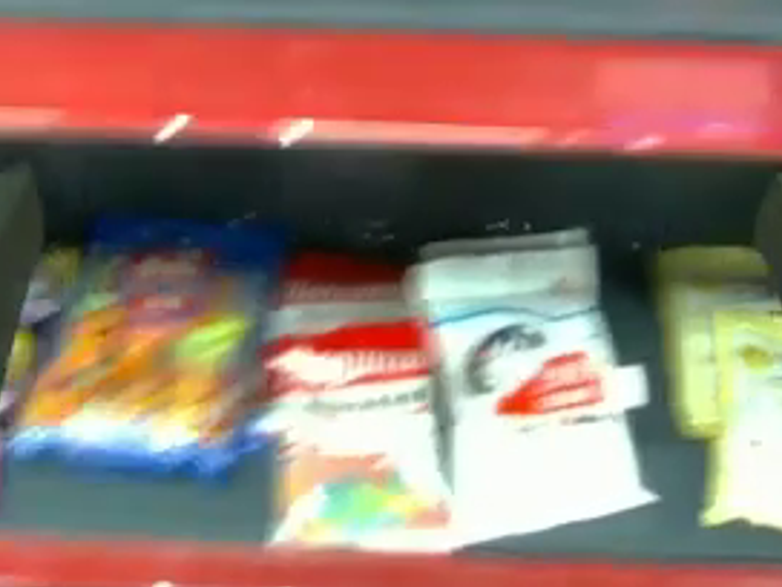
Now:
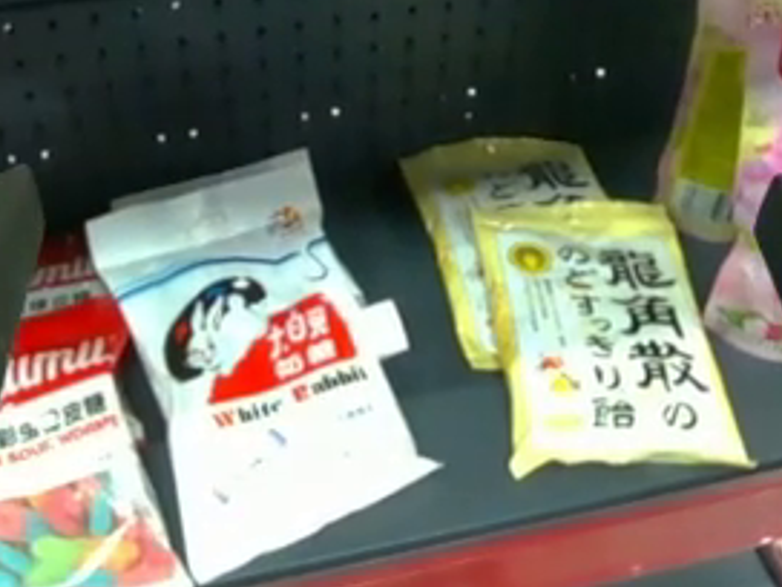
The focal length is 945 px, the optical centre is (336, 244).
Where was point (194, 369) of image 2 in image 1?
[487, 387]
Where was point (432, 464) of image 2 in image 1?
[652, 497]
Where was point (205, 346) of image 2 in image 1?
[497, 371]
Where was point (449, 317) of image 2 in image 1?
[672, 390]
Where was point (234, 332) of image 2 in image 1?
[517, 365]
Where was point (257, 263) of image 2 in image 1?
[540, 317]
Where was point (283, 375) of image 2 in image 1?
[549, 406]
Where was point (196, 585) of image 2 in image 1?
[459, 544]
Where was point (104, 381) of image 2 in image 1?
[422, 382]
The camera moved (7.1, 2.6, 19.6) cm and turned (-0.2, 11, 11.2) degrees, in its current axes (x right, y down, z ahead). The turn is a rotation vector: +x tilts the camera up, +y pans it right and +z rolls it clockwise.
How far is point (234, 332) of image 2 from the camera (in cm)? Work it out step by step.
Same point in image 1: (517, 365)
Lens distortion: small
With the camera's turn undone = (517, 365) rotated by (0.2, -11, -11.2) degrees = (354, 340)
Disparity in x = 354 − 234 = 120 px
Pixels from centre = 354 − 336 = 18 px
Depth = (focal length × move right − pixels from centre × move ahead) ÷ disparity = (945 × 7.1 − 18 × 19.6) ÷ 120 = (6709.5 − 352.8) ÷ 120 = 6356.7 ÷ 120 = 53.0 cm
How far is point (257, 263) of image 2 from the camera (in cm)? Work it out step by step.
Same point in image 1: (540, 317)
Lens distortion: small
With the camera's turn undone = (540, 317) rotated by (0.2, -11, -11.2) degrees = (366, 289)
Disparity in x = 366 − 257 = 109 px
Pixels from centre = 366 − 336 = 30 px
Depth = (focal length × move right − pixels from centre × move ahead) ÷ disparity = (945 × 7.1 − 30 × 19.6) ÷ 109 = (6709.5 − 588) ÷ 109 = 6121.5 ÷ 109 = 56.2 cm
